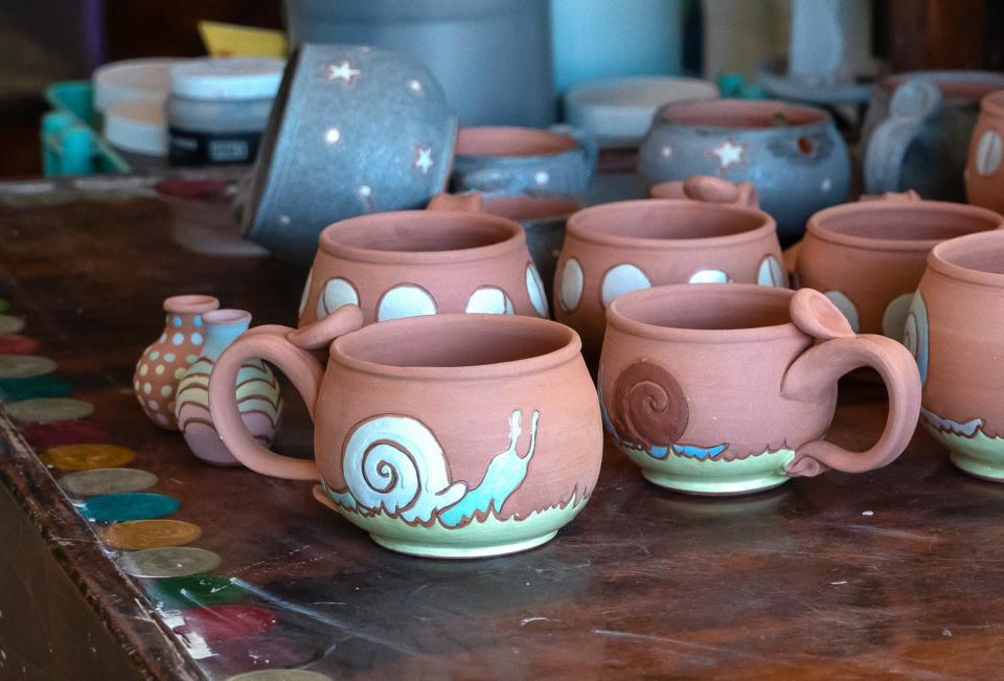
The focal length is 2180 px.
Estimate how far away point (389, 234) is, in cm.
86.8
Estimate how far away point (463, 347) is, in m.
0.77
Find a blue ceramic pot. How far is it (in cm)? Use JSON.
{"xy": [347, 144], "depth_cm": 93.2}
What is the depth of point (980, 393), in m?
0.77
